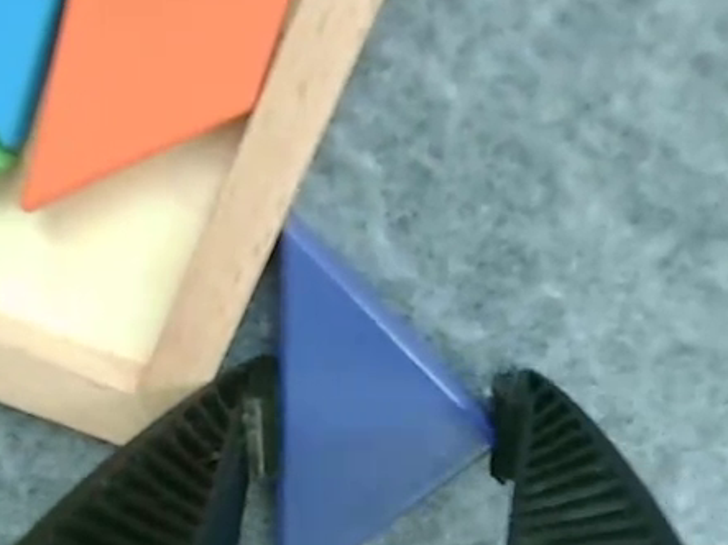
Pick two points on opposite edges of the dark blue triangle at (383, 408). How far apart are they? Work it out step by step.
Physical span ≈ 3.1 cm
Edge pixels: (280, 407), (488, 410)
Apparent span = √((488 − 280)² + (410 − 407)²) = 208 px
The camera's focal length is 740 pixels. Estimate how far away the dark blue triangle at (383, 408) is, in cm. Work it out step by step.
Depth = focal length × physical span / apparent span = 740 × 3.1 / 208 = 11.0 cm
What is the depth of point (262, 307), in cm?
11.5
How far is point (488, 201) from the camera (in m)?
0.11
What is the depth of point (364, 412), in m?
0.11
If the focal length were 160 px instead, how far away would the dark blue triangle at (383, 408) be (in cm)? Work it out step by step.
Depth = focal length × physical span / apparent span = 160 × 3.1 / 208 = 2.4 cm
